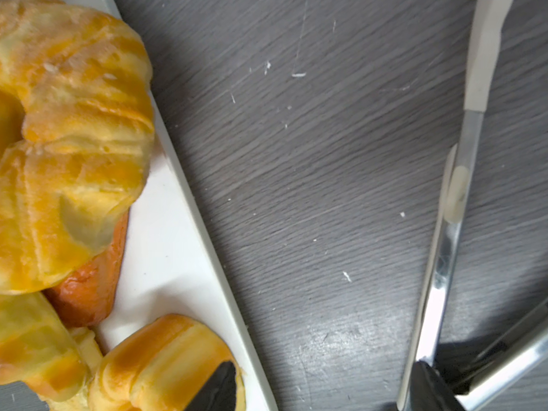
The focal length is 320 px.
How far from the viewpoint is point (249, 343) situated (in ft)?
0.627

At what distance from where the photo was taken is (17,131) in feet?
0.630

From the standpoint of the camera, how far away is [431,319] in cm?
12.5

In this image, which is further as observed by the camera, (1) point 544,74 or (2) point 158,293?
(2) point 158,293

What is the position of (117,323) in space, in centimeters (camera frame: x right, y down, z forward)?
(-11.1, 8.0, 25.8)

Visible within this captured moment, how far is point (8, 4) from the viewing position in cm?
17.3

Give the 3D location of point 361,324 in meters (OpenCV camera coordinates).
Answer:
(0.047, 0.059, 0.162)

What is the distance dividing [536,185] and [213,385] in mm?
131

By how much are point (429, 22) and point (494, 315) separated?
0.401 feet

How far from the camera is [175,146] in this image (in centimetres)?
20.2

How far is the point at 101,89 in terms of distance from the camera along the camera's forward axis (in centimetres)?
14.9

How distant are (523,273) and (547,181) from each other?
0.123 feet

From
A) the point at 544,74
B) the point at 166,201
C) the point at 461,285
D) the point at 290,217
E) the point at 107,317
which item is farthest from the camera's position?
the point at 107,317

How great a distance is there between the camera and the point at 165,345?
19.6 centimetres

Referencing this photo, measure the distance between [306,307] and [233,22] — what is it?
0.146m

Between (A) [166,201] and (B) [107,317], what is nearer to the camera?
(A) [166,201]

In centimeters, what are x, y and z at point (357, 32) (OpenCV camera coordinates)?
(3.7, -7.2, 13.5)

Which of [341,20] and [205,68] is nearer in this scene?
[341,20]

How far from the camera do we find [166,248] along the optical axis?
218 millimetres

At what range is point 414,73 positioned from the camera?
0.415ft

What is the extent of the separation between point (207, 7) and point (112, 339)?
0.229m

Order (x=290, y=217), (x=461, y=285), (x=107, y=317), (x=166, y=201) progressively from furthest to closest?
(x=107, y=317), (x=166, y=201), (x=290, y=217), (x=461, y=285)

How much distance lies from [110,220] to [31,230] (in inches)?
1.05
